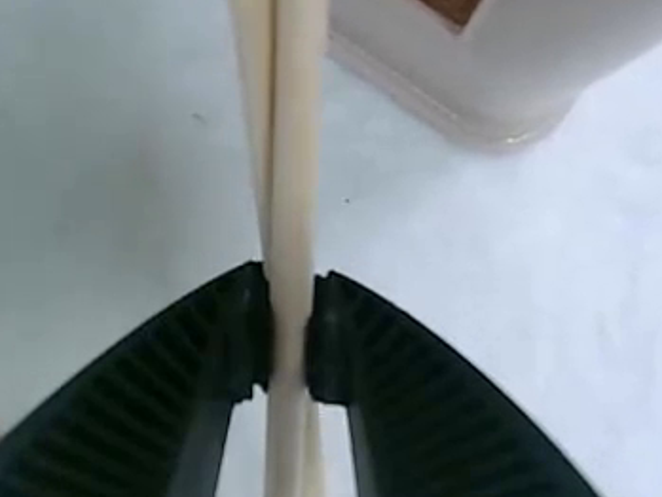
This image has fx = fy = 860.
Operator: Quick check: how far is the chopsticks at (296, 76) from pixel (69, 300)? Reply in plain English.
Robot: The actual distance between the chopsticks at (296, 76) and pixel (69, 300) is close to 10 cm.
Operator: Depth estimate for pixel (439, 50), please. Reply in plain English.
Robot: Pixel (439, 50) appears at a camera distance of 15 cm.
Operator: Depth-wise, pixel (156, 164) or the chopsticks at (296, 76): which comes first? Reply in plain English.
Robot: From the camera's viewpoint, the closer of pixel (156, 164) and the chopsticks at (296, 76) is the chopsticks at (296, 76).
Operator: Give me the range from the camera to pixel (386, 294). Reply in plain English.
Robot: The distance from the camera to pixel (386, 294) is 19 cm.
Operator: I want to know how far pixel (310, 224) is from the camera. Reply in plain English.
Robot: The picture puts pixel (310, 224) at a depth of 13 cm.
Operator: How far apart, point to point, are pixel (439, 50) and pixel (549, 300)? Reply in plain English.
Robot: Measured point to point, pixel (439, 50) and pixel (549, 300) are 7 cm apart.
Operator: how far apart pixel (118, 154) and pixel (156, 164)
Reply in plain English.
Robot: Straight-line distance, pixel (118, 154) to pixel (156, 164): 1 cm.
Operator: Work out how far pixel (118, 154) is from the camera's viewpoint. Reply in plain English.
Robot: The scene depth at pixel (118, 154) is 19 cm.
